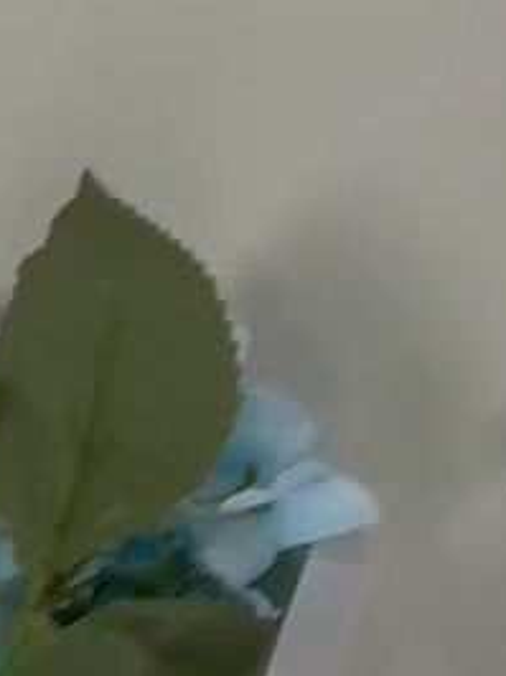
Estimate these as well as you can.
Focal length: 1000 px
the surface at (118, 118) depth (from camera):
401 mm
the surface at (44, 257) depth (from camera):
282 mm
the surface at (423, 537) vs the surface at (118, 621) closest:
the surface at (118, 621)
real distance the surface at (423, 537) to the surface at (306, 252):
111 mm
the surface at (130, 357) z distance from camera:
275 mm
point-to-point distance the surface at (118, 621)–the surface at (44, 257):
105 mm
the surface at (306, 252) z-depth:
386 mm
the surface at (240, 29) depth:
389 mm
